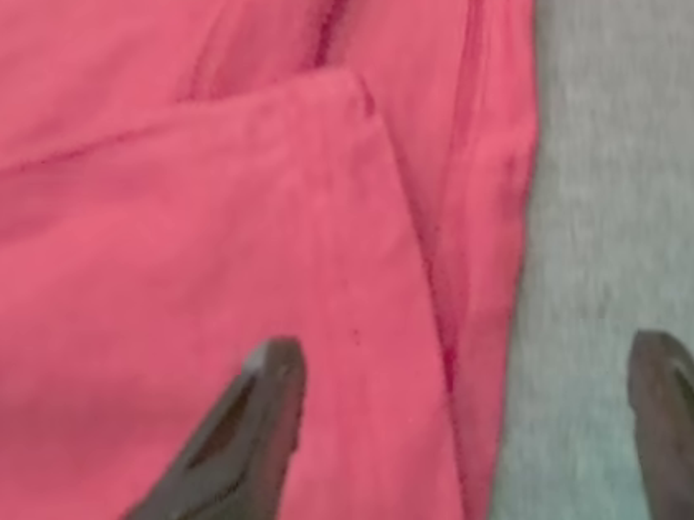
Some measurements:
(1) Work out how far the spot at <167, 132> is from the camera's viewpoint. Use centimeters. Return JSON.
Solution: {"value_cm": 15.9}
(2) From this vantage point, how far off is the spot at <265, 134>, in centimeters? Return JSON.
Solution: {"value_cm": 15.3}
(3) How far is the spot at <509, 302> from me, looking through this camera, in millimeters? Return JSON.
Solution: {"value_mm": 133}
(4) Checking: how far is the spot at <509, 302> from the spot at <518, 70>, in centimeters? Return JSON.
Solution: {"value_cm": 5.2}
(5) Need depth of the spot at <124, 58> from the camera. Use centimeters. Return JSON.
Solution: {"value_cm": 18.2}
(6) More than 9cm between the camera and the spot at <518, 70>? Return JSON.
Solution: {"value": true}
